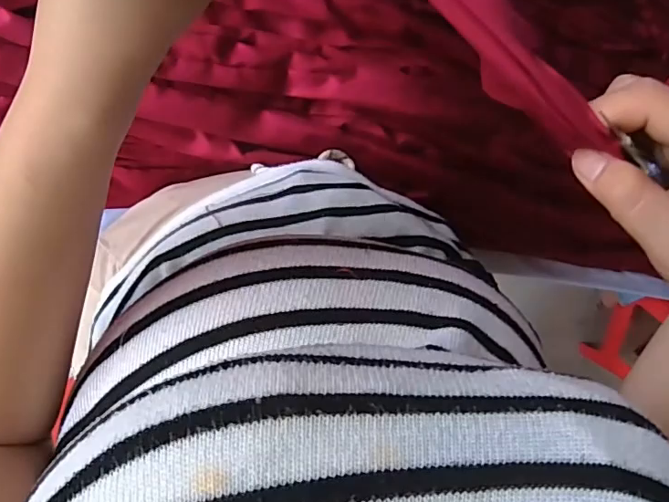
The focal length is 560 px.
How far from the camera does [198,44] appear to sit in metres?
0.34

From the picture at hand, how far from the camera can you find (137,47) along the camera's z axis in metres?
0.15

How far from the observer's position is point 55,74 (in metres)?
0.15

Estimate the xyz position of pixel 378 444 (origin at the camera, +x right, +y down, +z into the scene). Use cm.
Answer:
(1.1, 4.6, 13.0)

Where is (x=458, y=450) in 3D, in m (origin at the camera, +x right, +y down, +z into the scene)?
(0.032, 0.050, 0.134)

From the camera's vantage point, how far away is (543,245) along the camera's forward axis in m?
0.56

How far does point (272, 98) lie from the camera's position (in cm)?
37.8

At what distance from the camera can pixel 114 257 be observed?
367 mm

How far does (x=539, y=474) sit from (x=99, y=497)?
113mm

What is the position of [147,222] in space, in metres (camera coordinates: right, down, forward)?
(-0.127, -0.022, 0.371)

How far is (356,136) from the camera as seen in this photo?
0.40m

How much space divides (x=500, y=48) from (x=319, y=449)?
0.470 feet

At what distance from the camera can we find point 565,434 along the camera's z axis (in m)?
0.14

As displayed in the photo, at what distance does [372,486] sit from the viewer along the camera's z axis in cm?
12.1
